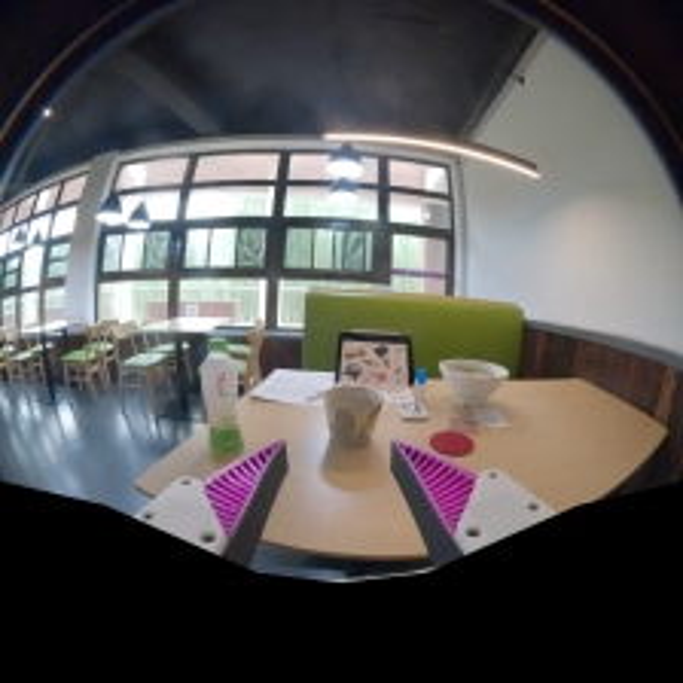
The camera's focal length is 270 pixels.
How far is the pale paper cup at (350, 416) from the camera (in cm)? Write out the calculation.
Actual size ≈ 8.2 cm
Edges: (327, 416), (376, 416)
Size in the image = 376 - 327 = 49 px
Depth = focal length × actual size / size in the image = 270 × 8.2 / 49 = 45.2 cm
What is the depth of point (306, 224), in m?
3.151
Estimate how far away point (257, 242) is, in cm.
307.3
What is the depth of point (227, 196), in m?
2.906
